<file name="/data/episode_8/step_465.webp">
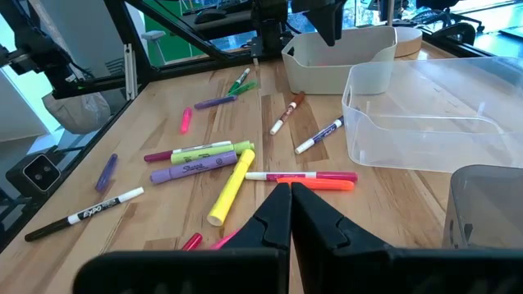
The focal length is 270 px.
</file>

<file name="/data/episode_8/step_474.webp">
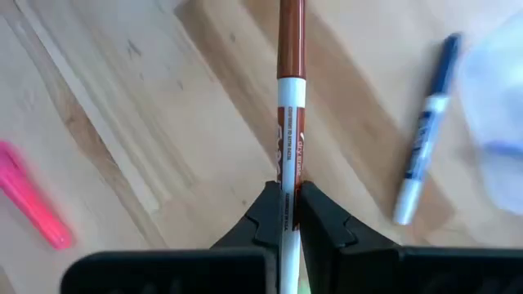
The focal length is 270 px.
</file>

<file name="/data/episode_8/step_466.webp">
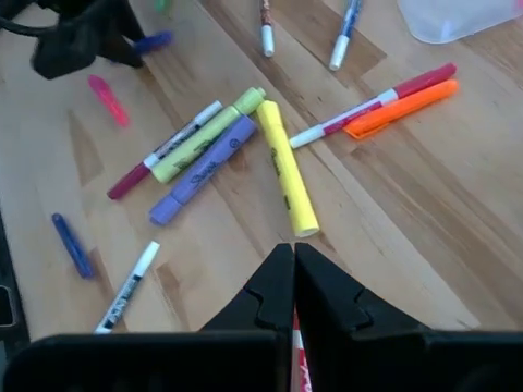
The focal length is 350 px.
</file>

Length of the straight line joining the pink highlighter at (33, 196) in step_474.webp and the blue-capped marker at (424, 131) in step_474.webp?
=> 25.9 cm
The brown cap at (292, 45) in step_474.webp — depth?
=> 9.7 cm
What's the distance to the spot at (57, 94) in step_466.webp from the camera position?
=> 42.4 cm
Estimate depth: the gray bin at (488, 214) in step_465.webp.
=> 17.8 cm
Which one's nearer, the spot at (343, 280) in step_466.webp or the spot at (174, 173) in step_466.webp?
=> the spot at (343, 280) in step_466.webp
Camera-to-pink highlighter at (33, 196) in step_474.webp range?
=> 16.6 cm
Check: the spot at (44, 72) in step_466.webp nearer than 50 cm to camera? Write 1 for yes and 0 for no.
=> 1
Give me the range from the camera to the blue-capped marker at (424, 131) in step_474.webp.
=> 17.8 cm
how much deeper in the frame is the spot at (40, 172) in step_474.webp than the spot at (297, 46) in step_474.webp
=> 7.6 cm
